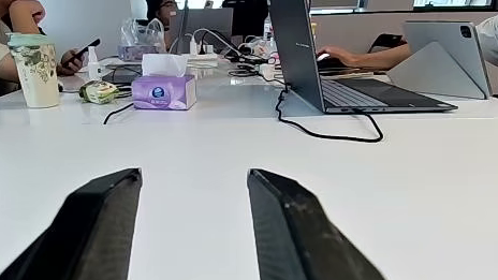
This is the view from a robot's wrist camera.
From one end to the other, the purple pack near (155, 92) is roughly 0.13m.
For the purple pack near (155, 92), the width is 0.06m.
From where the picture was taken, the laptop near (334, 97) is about 0.71m away.
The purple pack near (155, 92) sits 0.67m from the camera.
